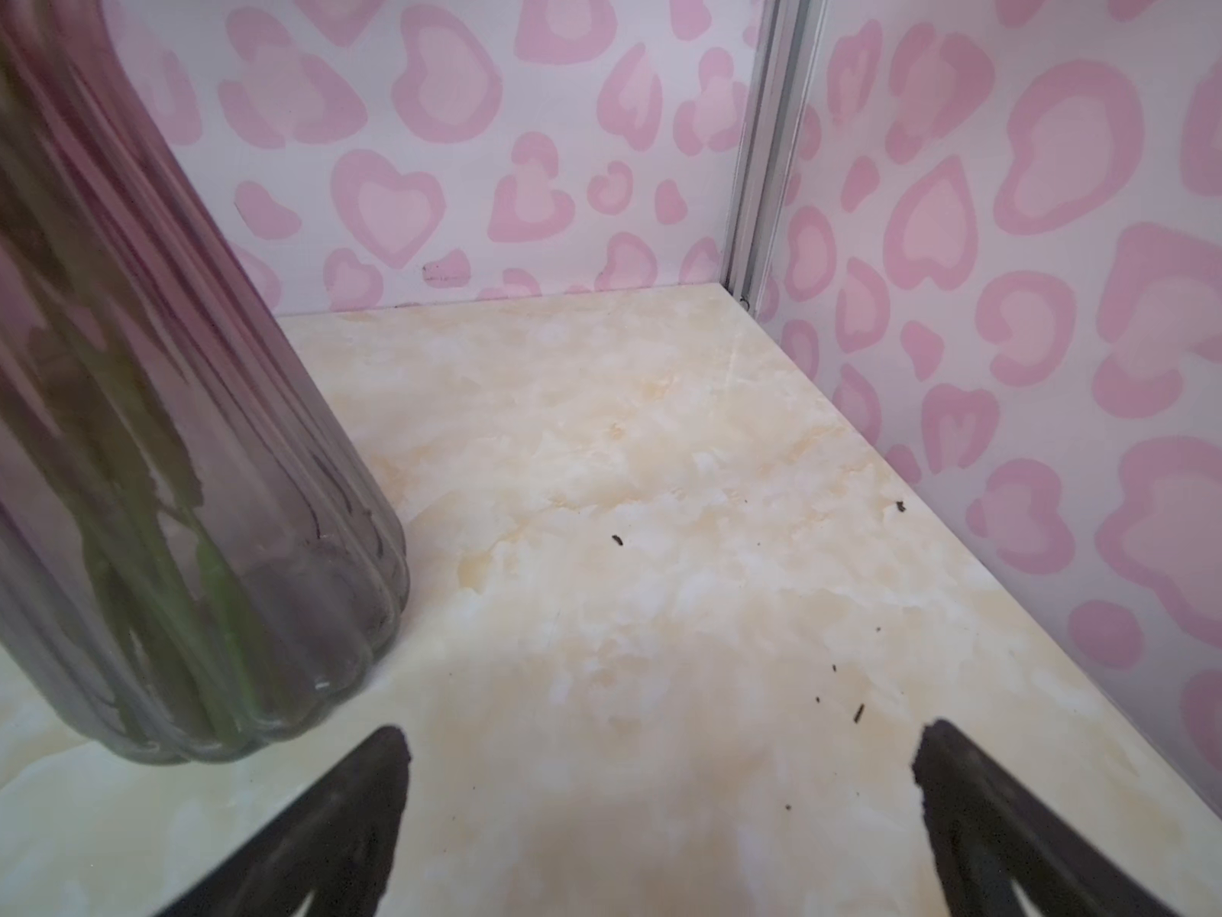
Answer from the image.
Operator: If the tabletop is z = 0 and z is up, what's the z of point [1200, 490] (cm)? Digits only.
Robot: 5.6
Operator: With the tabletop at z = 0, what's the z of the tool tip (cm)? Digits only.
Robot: 9.1
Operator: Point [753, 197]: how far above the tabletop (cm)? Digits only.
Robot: 6.5
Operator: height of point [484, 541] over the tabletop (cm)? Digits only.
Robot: 0.0
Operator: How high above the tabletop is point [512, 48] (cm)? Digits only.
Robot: 14.8
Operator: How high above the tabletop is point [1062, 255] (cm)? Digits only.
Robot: 11.2
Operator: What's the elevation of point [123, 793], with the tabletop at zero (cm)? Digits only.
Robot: 0.0
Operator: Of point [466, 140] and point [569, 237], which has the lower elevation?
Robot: point [569, 237]
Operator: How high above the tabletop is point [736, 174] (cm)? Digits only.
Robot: 7.7
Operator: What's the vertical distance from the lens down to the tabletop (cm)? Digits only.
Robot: 19.1
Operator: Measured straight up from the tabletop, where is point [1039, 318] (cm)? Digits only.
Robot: 8.3
